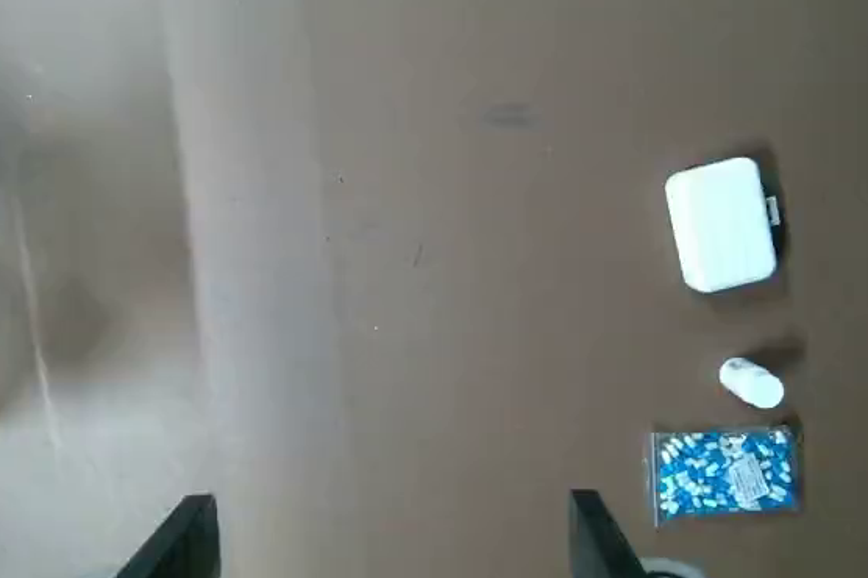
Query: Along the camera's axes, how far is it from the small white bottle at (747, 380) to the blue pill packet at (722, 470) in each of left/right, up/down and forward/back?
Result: left by 0.1 centimetres, then down by 9.2 centimetres, then forward by 4.3 centimetres
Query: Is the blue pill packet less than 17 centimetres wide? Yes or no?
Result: yes
